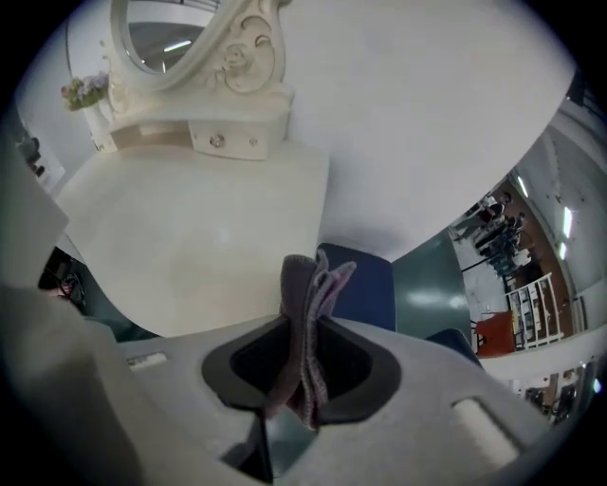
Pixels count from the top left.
### Now find how far pixel (302, 153) is from pixel (231, 166). Report lengths in inches.
7 inches

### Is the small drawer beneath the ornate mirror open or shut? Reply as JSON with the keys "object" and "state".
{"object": "drawer", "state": "shut"}

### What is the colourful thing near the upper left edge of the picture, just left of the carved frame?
It is a bunch of flowers in a white vase.

### Tell me the distance from the camera to pixel (302, 153). Report lengths in inches.
12 inches

### Please compute the straight-line distance between pixel (352, 295) and the folded grey cloth at (308, 284). Report lengths in inches.
20 inches

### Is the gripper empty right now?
No, it's holding a cloth.

### depth of the folded grey cloth at (308, 284)
Report lengths in inches.
4 inches

